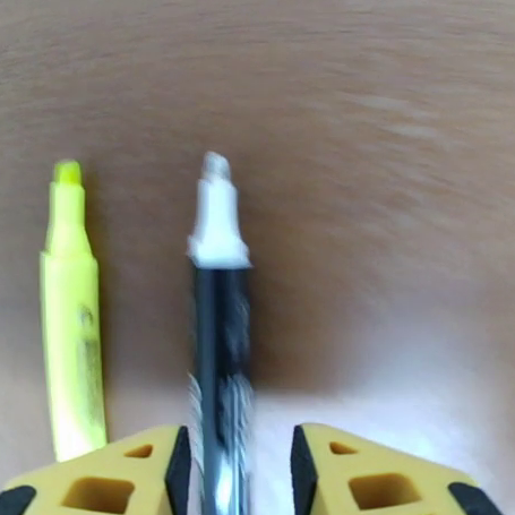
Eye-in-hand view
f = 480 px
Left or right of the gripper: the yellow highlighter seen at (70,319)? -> left
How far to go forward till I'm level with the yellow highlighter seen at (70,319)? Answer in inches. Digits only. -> 1.2
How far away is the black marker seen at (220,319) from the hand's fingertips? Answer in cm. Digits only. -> 3.4
